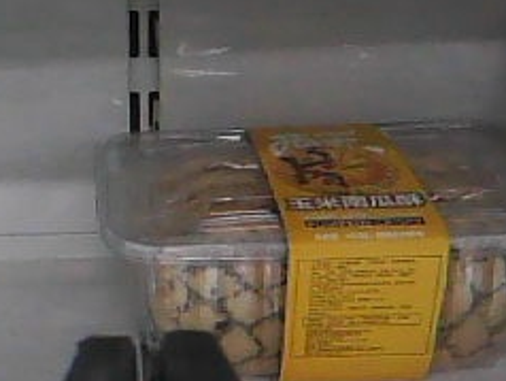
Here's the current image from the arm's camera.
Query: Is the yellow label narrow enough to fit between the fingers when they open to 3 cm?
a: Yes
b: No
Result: b: No
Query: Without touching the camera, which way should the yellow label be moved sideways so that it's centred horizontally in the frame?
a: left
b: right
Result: a: left
